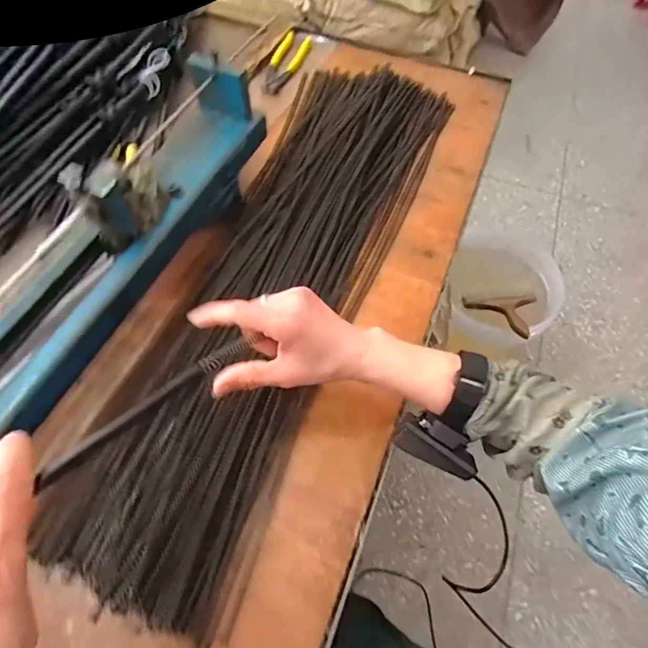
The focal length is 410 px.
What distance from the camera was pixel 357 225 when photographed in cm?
53.3

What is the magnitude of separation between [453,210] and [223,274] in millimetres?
317

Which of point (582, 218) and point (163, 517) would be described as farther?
point (582, 218)

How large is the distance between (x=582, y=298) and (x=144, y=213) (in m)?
1.34

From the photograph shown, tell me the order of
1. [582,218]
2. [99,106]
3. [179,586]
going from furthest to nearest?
[582,218] > [99,106] > [179,586]

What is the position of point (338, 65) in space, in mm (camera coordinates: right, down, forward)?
(24, -437, 696)

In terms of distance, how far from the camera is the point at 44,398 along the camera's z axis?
35.2cm

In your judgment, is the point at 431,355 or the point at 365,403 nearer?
the point at 431,355

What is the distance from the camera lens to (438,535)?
968mm

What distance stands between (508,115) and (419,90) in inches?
63.25

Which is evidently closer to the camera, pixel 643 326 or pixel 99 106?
pixel 99 106

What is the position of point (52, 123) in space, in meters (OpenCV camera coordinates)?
(-0.363, -0.269, 0.552)

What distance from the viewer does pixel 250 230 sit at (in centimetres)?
52.6

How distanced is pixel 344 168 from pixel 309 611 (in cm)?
50.2

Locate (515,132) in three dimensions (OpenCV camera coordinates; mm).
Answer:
(910, -910, 1955)

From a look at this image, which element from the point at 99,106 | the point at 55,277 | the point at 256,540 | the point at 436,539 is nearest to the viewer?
the point at 256,540

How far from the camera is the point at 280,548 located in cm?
36.2

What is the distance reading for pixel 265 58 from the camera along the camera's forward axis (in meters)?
0.70

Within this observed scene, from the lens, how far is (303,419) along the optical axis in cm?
41.8

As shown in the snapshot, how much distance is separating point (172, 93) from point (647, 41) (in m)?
2.13

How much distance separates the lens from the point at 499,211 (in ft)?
5.06

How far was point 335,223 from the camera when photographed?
52.3 centimetres

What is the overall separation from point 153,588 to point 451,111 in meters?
0.72
